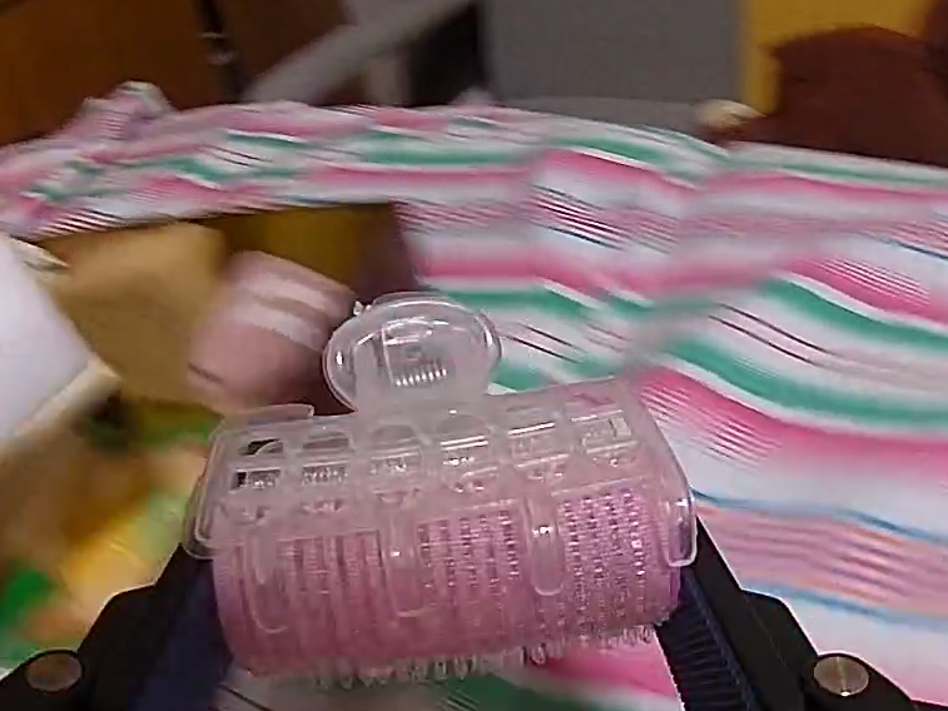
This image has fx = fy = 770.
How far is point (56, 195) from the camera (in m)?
0.60
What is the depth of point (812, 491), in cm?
21.7
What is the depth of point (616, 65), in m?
0.95
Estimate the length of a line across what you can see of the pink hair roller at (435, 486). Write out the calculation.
Physical size ≈ 6.4 cm
Endpoints: (190, 544), (660, 434)
Size in the image = √((660 - 190)² + (544 - 434)²) = 483 px
